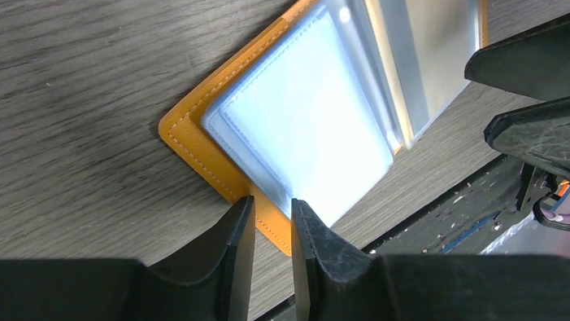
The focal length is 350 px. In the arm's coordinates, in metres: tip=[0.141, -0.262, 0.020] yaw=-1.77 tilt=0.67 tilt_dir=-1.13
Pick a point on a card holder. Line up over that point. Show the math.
Card holder: pixel (209, 156)
Where the gripper would land: (269, 205)
Gap right in the picture ~ -0.023 m
Gap up in the picture ~ 0.027 m
Picture right, in the arm's axes = (cos(yaw), sin(yaw)) = (cos(-1.77), sin(-1.77)) = (-0.198, -0.980)
Picture up, in the arm's axes = (-sin(yaw), cos(yaw)) = (0.980, -0.198)
Move = gap right * picture right + gap up * picture up = -0.023 * (-0.198, -0.980) + 0.027 * (0.980, -0.198) = (0.031, 0.017) m
Target = tip + move = (0.141, -0.262) + (0.031, 0.017) = (0.172, -0.245) m
Length of the move = sqrt(0.031**2 + 0.017**2) = 0.035 m
Lined up before moving (within 0.02 m)? 0.035 >= 0.02, so no
